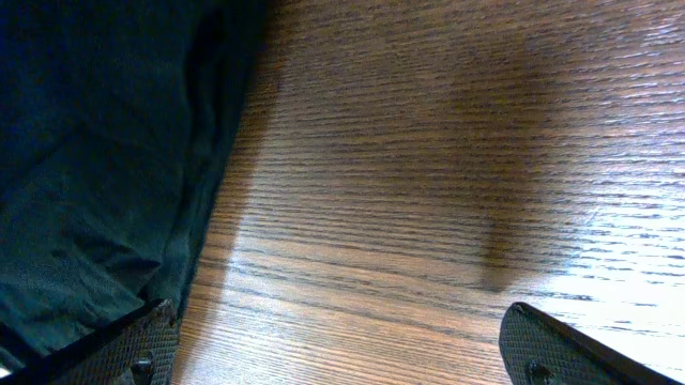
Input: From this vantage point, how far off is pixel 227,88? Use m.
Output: 0.116 metres
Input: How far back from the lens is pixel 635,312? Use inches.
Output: 3.8 inches
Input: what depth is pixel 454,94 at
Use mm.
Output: 95 millimetres
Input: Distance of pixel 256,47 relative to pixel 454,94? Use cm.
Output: 6.4 centimetres
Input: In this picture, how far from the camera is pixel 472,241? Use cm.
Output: 10.6 centimetres
